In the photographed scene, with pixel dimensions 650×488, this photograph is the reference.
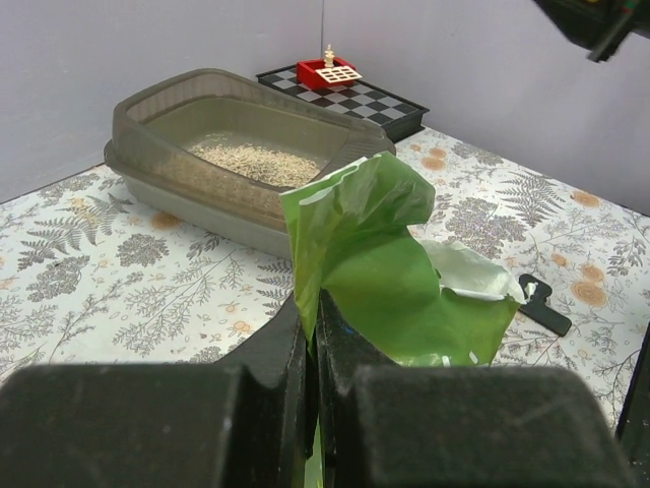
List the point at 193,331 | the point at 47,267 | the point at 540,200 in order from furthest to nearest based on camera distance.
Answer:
the point at 540,200, the point at 47,267, the point at 193,331

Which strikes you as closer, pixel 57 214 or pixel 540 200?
pixel 57 214

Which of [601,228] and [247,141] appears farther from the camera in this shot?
[247,141]

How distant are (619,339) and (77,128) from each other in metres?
0.754

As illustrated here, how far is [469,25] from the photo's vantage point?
674mm

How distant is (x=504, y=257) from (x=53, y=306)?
1.727 feet

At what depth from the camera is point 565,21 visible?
0.956 feet

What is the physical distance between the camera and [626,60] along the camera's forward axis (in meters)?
0.562

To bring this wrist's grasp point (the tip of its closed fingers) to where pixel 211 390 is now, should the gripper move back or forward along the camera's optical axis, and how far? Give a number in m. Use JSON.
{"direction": "back", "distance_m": 0.117}

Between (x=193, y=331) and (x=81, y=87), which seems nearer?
(x=193, y=331)

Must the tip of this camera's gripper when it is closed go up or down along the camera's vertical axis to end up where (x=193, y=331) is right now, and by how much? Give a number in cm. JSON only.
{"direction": "down", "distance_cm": 6.7}

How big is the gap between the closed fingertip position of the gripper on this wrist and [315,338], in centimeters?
5.4

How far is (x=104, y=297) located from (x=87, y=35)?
14.80 inches

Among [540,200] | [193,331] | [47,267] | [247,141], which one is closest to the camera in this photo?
[193,331]

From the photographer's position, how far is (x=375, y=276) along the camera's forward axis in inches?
6.65

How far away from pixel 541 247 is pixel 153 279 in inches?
19.33

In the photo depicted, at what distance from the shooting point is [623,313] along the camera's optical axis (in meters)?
0.450

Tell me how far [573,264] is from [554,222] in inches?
3.44

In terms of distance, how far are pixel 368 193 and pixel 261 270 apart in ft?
1.129

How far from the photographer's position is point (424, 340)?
0.190 metres

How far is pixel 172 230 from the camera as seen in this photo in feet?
1.668

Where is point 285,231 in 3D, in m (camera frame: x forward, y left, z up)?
(0.425, 0.033, 0.017)

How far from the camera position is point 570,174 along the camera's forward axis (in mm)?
680

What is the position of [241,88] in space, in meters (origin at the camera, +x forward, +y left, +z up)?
(0.628, 0.120, 0.251)

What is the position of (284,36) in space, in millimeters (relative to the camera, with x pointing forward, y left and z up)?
(817, 66, 436)

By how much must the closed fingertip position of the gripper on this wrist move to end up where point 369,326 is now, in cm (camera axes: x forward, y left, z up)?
(3.0, -2.5, -1.7)

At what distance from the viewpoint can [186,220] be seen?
50.8cm
